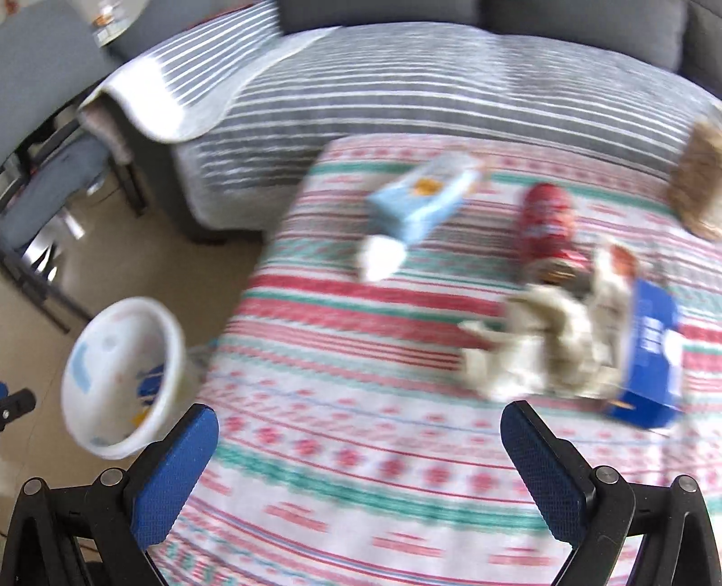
<question>If I drew a straight line from the spot at (536, 277) to the spot at (297, 65), how long would it be?
(A) 50.3 centimeters
(B) 71.0 centimeters
(C) 35.6 centimeters</question>
<answer>(A)</answer>
<question>Depth-wise, the spot at (578, 259) or the spot at (276, 104): which comes first?
(A) the spot at (276, 104)
(B) the spot at (578, 259)</question>
<answer>(B)</answer>
<question>How far does the spot at (577, 402) lie from the point of view of this shot?
(A) 17.1 centimeters
(B) 28.7 centimeters</question>
<answer>(A)</answer>
<question>From the camera's point of view, is the spot at (368, 444) or the spot at (350, 150) farther away?
(A) the spot at (368, 444)
(B) the spot at (350, 150)</question>
<answer>(B)</answer>
